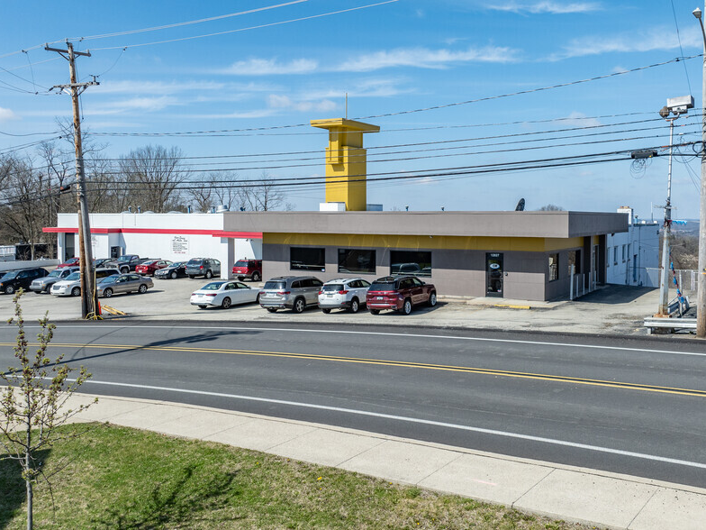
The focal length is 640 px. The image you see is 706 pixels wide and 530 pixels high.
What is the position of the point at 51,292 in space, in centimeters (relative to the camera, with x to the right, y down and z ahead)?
(-2014, 184, 4277)

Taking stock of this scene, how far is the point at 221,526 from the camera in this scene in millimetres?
7611

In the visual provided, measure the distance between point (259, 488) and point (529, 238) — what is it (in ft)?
80.6

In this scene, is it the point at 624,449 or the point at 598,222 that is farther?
the point at 598,222

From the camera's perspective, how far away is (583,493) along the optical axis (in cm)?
784

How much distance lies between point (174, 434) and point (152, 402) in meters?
2.65

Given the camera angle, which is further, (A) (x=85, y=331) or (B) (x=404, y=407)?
(A) (x=85, y=331)

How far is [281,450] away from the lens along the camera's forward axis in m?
9.90

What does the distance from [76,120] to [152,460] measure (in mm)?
23860

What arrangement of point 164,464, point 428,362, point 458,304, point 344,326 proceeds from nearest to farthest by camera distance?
1. point 164,464
2. point 428,362
3. point 344,326
4. point 458,304

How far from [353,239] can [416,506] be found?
1130 inches

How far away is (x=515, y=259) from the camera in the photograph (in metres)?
31.3

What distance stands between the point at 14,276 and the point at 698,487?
46867 millimetres

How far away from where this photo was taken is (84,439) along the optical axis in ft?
36.0

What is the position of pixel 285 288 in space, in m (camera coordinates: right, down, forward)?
(-3.17, 1.13, 30.21)

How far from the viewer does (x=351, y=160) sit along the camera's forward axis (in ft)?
132

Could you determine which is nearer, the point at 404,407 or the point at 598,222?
the point at 404,407

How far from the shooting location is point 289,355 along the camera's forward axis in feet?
61.1

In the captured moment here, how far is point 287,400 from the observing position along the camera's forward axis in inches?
528

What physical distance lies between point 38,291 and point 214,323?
23.3 meters

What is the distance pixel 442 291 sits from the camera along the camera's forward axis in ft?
110

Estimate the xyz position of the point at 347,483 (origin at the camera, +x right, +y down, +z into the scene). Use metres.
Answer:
(-0.08, 2.89, 8.43)

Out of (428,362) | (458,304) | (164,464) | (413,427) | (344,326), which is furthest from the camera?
(458,304)
